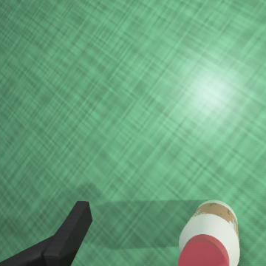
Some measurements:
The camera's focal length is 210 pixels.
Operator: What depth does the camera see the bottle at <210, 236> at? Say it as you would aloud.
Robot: One hundred twenty-eight millimetres.
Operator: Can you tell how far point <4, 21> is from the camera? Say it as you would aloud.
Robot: Three hundred seventy-two millimetres.
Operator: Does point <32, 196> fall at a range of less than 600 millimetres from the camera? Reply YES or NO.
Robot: YES.
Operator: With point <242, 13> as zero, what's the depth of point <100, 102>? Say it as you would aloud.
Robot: Sixty-six millimetres.
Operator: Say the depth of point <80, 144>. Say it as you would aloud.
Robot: Two hundred eighty-four millimetres.
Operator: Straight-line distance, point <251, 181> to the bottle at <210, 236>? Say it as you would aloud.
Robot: Ninety-three millimetres.
